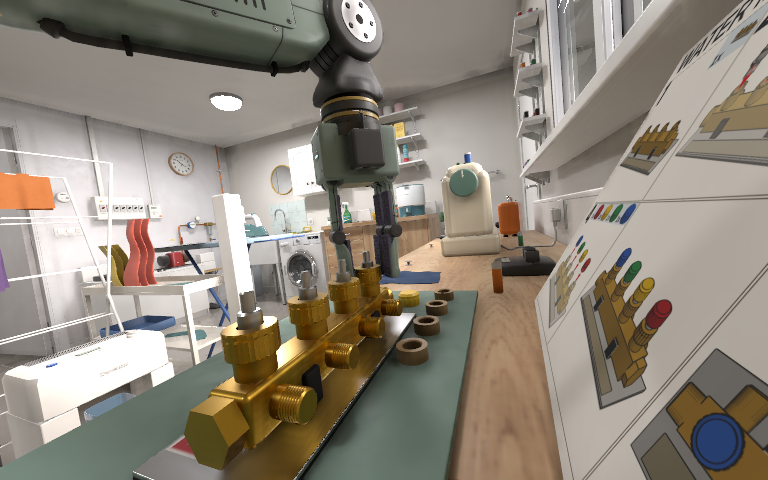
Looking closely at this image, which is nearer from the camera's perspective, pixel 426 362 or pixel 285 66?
pixel 426 362

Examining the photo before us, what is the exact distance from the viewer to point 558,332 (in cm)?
22.3

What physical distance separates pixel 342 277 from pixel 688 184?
240 mm

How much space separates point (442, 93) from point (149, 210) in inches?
143.13

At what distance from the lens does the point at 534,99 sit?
68.18 inches

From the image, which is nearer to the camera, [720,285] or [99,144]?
[720,285]

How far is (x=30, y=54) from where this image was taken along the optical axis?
1.885 m

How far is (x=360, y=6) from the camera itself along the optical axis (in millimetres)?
272

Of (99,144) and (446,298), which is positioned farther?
(99,144)

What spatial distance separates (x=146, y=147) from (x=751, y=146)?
4496 mm

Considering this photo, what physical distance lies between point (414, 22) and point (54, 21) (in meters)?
2.350

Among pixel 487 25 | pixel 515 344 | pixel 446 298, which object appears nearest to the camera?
pixel 515 344

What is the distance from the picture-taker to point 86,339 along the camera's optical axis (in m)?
2.684

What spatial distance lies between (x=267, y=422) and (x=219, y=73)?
9.765 ft

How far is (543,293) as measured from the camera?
13.24 inches

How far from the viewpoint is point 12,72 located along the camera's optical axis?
80.47 inches

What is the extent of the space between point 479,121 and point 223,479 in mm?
3280

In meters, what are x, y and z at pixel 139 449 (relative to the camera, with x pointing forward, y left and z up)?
(0.170, 0.151, -0.129)

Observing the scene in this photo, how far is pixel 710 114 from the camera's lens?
166mm

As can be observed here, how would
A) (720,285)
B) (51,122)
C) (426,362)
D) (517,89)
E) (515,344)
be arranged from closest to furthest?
1. (720,285)
2. (426,362)
3. (515,344)
4. (517,89)
5. (51,122)

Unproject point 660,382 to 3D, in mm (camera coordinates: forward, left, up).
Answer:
(101, -101, -52)

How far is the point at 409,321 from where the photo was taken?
0.318 m

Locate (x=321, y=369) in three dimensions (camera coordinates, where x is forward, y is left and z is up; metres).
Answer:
(0.198, 0.045, -0.093)
